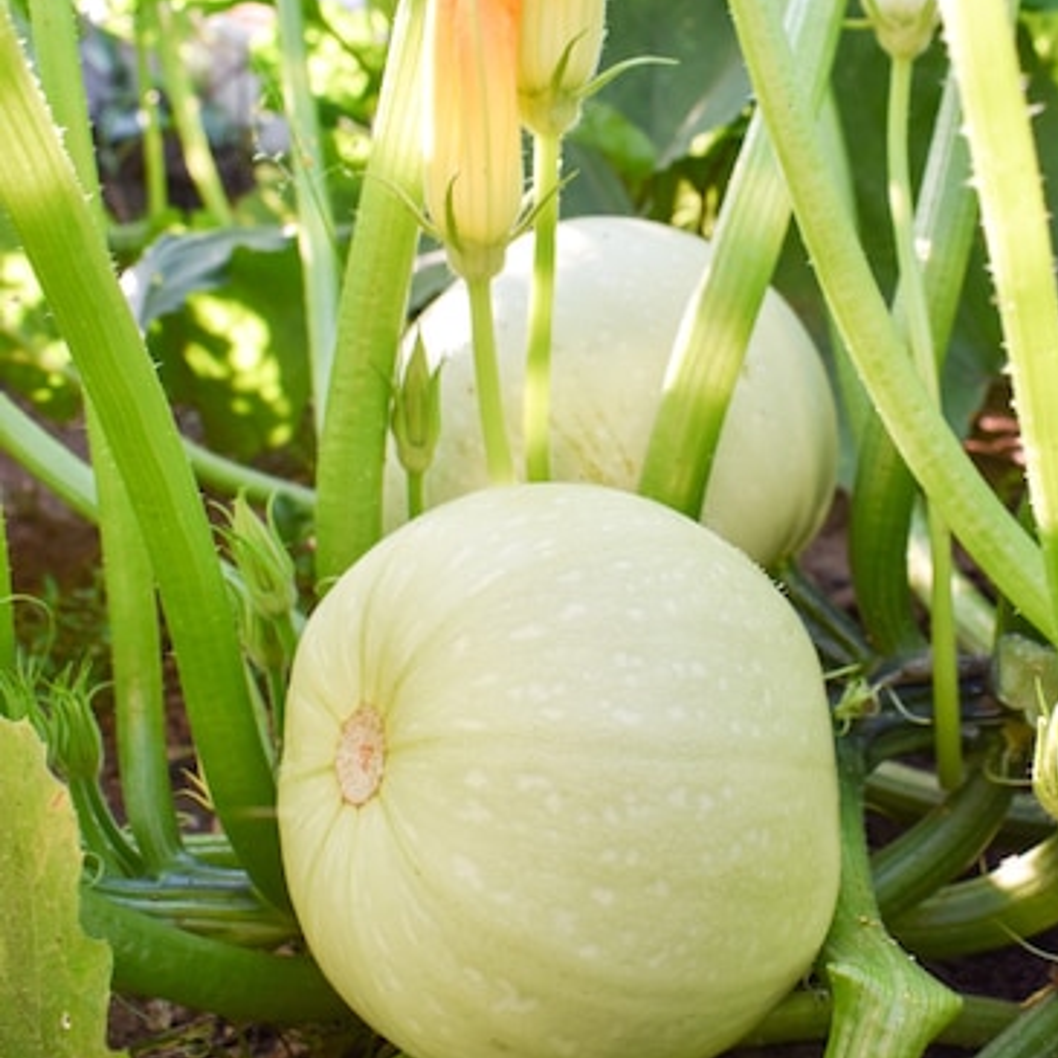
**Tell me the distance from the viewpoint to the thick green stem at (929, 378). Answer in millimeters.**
Estimated at 999 millimetres.

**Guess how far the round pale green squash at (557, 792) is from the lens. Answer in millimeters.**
Looks like 901 millimetres.

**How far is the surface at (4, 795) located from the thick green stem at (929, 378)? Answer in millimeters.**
Roughly 317 millimetres.

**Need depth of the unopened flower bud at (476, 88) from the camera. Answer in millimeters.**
I'd estimate 896 millimetres.

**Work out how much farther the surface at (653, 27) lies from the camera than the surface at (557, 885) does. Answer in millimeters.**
579 millimetres more distance.

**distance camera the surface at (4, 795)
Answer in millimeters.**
Maybe 894 millimetres.

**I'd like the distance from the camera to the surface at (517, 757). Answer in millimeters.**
Looks like 902 millimetres.

